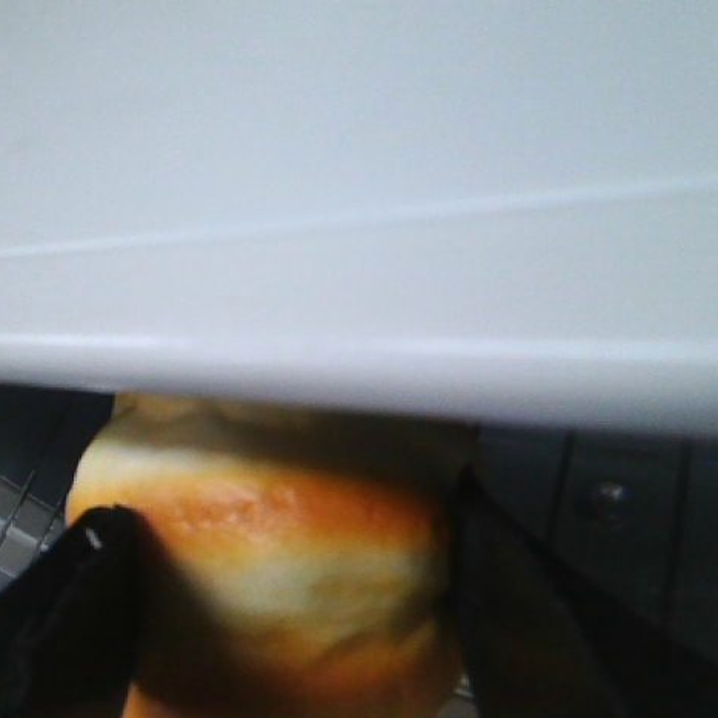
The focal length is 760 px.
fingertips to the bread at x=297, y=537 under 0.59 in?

no

